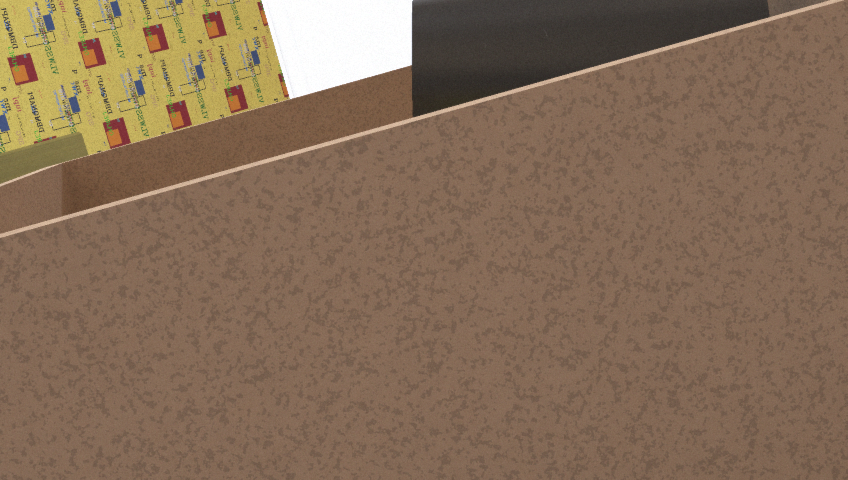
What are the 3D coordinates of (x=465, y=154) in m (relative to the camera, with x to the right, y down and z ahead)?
(0.005, -0.010, 0.163)

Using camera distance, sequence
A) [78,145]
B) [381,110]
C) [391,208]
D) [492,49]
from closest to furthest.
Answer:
[391,208] < [492,49] < [381,110] < [78,145]

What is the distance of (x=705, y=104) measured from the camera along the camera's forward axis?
0.165 meters

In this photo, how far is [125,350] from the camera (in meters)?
0.163

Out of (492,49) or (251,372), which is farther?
(492,49)

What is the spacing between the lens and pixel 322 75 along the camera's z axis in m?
2.256

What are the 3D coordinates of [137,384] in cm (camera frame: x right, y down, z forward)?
(-3.3, 1.7, 16.4)

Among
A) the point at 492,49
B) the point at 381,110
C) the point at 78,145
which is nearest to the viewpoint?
the point at 492,49

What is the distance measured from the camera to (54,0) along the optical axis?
4.011 metres

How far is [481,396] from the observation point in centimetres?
16.7

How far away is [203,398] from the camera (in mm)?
165

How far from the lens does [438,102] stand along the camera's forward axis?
396 mm

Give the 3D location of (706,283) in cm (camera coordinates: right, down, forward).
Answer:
(3.4, 0.5, 16.7)

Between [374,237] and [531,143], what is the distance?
0.070 ft

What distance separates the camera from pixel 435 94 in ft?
1.299

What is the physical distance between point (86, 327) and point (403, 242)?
0.038 meters

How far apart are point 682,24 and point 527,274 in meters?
0.239

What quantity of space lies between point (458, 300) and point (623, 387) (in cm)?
2.3

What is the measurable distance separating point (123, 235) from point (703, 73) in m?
0.070

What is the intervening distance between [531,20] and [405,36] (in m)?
1.881

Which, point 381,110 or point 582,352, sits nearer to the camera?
point 582,352

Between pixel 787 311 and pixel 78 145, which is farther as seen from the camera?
pixel 78 145

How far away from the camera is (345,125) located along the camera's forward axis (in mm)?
532
